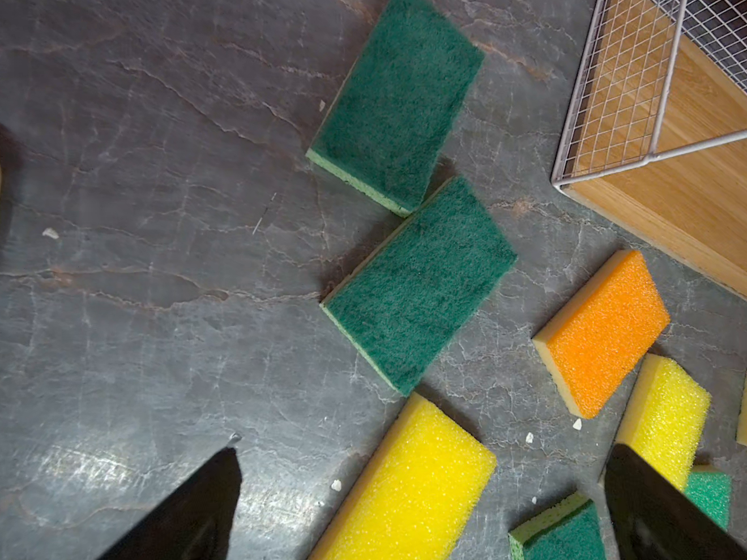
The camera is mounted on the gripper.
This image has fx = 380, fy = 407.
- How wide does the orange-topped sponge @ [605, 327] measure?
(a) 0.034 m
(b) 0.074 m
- b
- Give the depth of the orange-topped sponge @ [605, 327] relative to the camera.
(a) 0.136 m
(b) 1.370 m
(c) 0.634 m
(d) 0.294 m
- d
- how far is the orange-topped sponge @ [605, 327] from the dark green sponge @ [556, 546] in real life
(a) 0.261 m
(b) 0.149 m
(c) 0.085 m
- b
